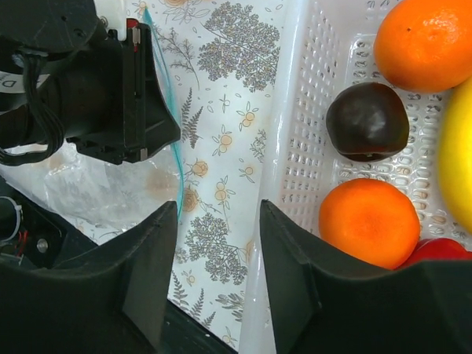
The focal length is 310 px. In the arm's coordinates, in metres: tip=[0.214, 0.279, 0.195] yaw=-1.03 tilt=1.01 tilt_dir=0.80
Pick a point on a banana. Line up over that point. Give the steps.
Banana: pixel (455, 141)
Going straight down, the gripper lands at: (287, 201)
Gap right in the image ≈ 0.135 m
Gap up in the image ≈ 0.047 m
Image right, in the arm's axes = (cos(yaw), sin(yaw)) = (cos(-1.03), sin(-1.03)) = (0.515, -0.857)
Image up, in the arm's axes = (-sin(yaw), cos(yaw)) = (0.857, 0.515)
Move = gap right · image right + gap up · image up = 0.135 · (0.515, -0.857) + 0.047 · (0.857, 0.515) = (0.110, -0.091) m
New position = tip + move = (0.214, 0.279) + (0.110, -0.091) = (0.324, 0.188) m
Distance to move = √(0.110² + (-0.091)²) = 0.143 m
Lined up before the move (within 0.02 m)? 0.143 ≥ 0.02, so no
